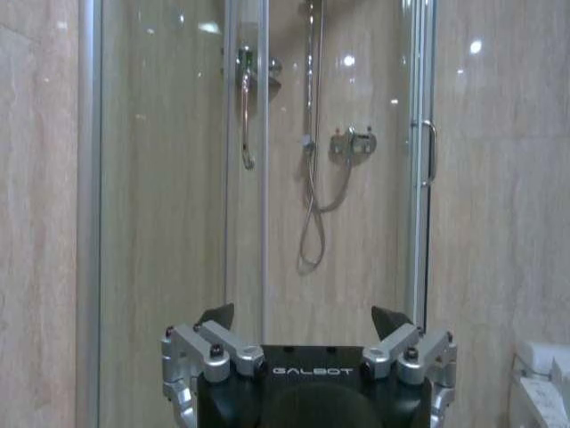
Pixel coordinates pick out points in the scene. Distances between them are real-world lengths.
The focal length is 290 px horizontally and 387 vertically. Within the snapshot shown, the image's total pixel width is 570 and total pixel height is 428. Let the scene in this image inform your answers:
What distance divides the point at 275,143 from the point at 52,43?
0.895 metres

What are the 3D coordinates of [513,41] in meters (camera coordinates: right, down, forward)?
(0.896, -0.513, 1.164)

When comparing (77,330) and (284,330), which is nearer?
(77,330)

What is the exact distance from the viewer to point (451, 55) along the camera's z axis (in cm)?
122.2

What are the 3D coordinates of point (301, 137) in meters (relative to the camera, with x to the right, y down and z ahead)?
(0.059, -0.268, 1.372)

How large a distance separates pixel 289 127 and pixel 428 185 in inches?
27.95

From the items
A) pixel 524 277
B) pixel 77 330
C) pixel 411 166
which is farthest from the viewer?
pixel 524 277

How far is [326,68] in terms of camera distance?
1.355m

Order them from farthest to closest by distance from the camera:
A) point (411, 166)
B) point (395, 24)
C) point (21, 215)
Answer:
point (395, 24) > point (411, 166) > point (21, 215)

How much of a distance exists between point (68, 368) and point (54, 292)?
13.8 cm

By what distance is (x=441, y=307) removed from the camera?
122.0 cm

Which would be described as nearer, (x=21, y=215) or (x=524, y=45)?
(x=21, y=215)

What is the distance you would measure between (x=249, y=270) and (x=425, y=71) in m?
0.696

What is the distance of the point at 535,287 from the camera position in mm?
1138

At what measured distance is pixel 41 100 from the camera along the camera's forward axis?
2.011 feet

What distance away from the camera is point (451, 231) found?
121.7 centimetres

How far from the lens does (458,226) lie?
1211mm

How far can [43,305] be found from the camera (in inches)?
24.24

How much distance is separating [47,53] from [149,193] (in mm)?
296

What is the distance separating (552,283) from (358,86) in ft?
3.192

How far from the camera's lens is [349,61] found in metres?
1.334

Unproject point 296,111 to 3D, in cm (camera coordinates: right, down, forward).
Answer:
(3.4, -36.6, 138.8)
